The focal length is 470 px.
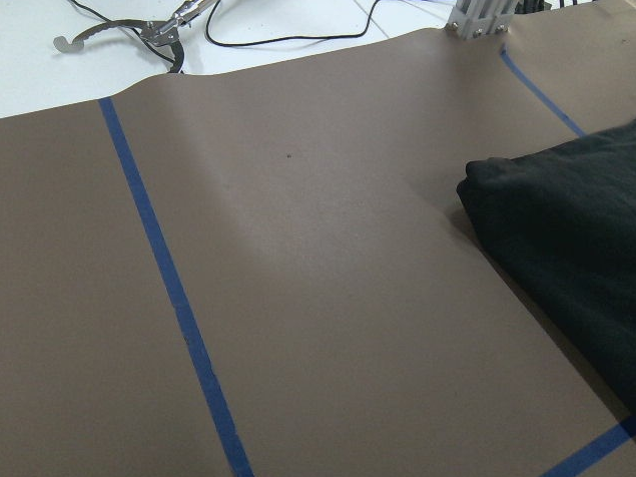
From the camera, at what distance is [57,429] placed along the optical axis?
25.1 centimetres

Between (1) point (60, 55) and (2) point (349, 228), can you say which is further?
(1) point (60, 55)

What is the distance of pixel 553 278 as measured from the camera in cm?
34.1

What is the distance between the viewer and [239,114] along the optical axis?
1.329 feet

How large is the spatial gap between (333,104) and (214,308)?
22.5 centimetres

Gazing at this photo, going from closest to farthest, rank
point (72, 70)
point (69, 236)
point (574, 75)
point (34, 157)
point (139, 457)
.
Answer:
point (139, 457) → point (69, 236) → point (34, 157) → point (574, 75) → point (72, 70)

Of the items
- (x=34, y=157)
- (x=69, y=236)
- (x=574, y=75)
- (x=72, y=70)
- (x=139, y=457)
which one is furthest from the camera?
(x=72, y=70)

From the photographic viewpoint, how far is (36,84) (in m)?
0.545

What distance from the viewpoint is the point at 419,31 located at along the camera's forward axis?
0.507 meters

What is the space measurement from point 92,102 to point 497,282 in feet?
1.168

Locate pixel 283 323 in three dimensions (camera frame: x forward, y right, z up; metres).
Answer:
(0.301, -0.022, -0.055)

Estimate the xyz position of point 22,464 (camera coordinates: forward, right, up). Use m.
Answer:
(0.240, -0.154, -0.118)

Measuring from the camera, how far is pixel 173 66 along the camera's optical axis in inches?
22.15

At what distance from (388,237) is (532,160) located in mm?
157

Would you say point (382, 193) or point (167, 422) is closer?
point (167, 422)

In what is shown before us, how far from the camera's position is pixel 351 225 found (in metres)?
0.352

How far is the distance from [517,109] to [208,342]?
364mm

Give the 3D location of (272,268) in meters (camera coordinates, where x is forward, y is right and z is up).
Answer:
(0.323, -0.031, -0.021)

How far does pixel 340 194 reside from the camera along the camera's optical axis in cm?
36.8

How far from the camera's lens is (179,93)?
16.15 inches

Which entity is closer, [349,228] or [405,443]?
[405,443]

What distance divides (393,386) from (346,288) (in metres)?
0.072

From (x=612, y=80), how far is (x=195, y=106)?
441 mm
